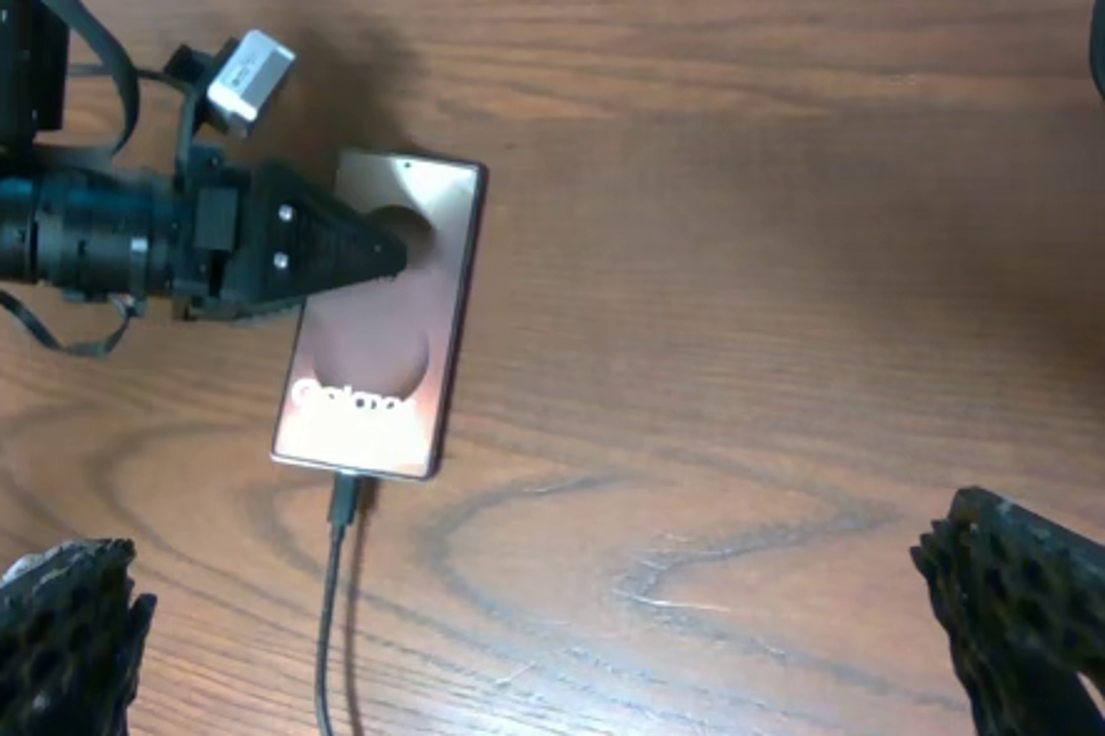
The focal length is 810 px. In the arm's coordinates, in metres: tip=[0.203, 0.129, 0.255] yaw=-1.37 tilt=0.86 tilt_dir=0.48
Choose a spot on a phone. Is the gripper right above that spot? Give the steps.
Phone: at (380, 325)
Where the gripper would land: (705, 619)
Gap right in the picture ≈ -0.149 m
Gap up in the picture ≈ 0.140 m
Picture right, in the arm's axes = (cos(yaw), sin(yaw)) = (cos(-1.37), sin(-1.37)) = (0.199, -0.980)
Picture up, in the arm's axes = (-sin(yaw), cos(yaw)) = (0.980, 0.199)
Move = gap right · picture right + gap up · picture up = -0.149 · (0.199, -0.980) + 0.140 · (0.980, 0.199) = (0.108, 0.174) m
Target = tip + move = (0.203, 0.129) + (0.108, 0.174) = (0.311, 0.303) m
Distance to move = √(0.108² + 0.174²) = 0.205 m
Lined up (within 0.02 m)? 0.205 ≥ 0.02, so no
